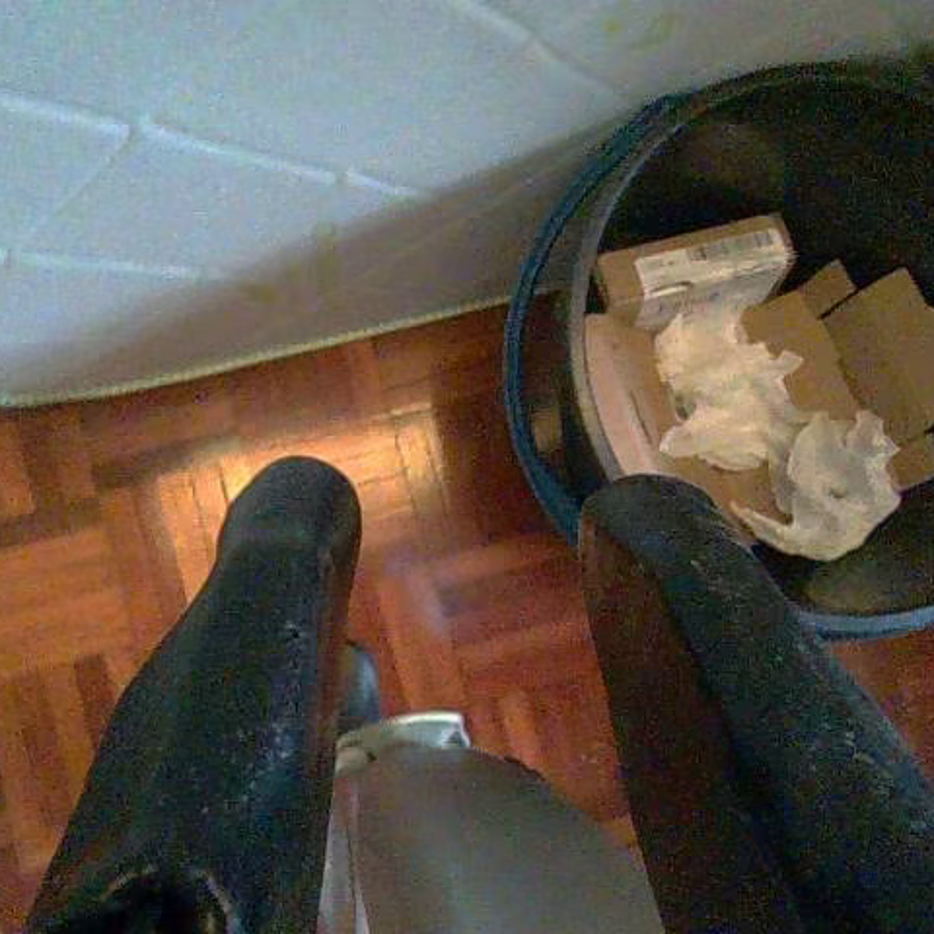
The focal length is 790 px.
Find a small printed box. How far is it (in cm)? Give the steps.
Pixel: (693, 265)
Edge pixels: (604, 297), (793, 252)
Size in pixels = sqrt((793 - 604)**2 + (297 - 252)**2) = 194 px
True size ~ 12.2 cm
Distance = focal length * true size / size in pixels = 790 * 12.2 / 194 = 49.7 cm
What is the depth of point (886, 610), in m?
0.408
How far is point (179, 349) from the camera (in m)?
0.550
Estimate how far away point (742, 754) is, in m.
0.060
